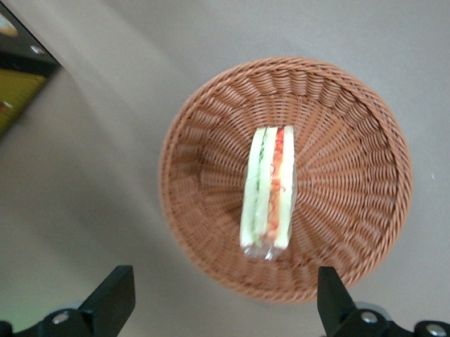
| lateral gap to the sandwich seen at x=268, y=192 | Right by 1.2 inches. |
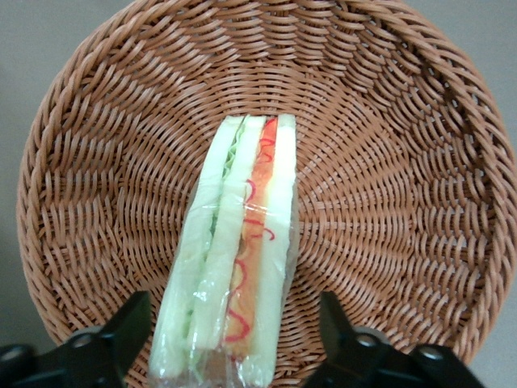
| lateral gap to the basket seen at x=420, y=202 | Right by 4.8 inches. |
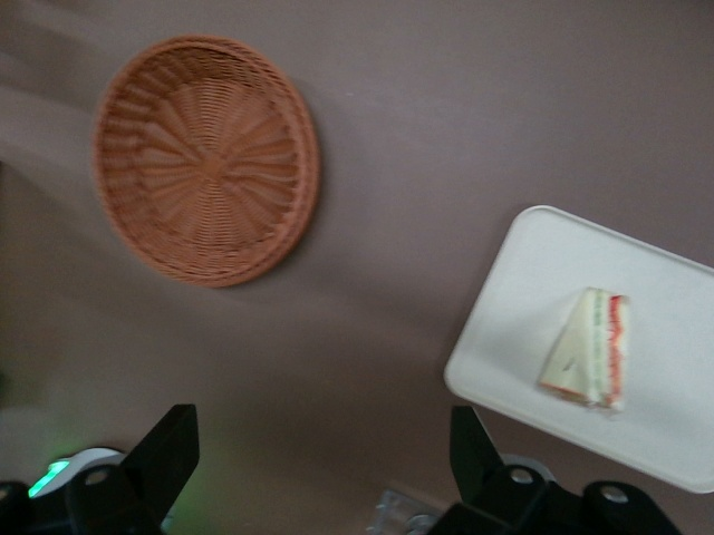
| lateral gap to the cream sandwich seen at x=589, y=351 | Right by 10.9 inches. |
